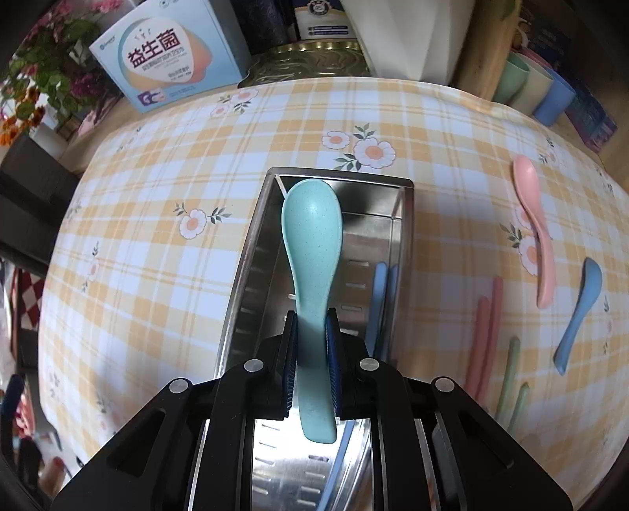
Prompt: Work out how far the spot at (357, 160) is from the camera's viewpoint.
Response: 8 in.

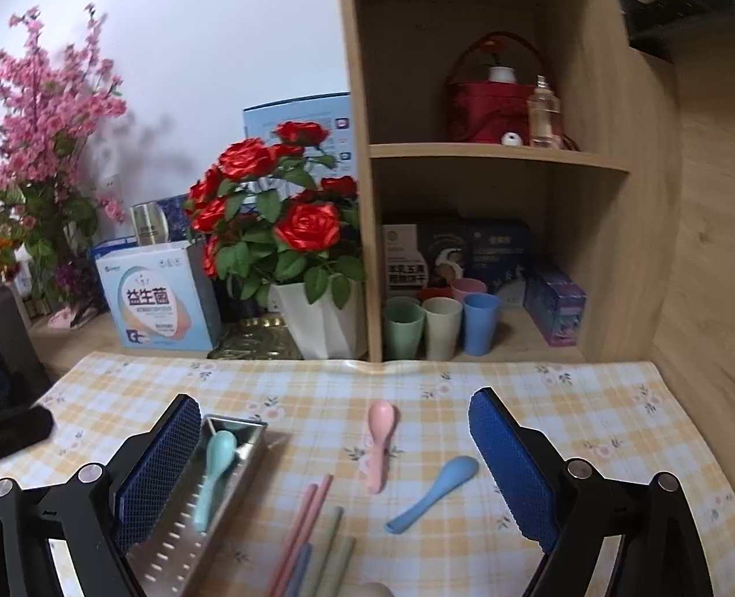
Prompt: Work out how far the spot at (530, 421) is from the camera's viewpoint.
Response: 18 in.

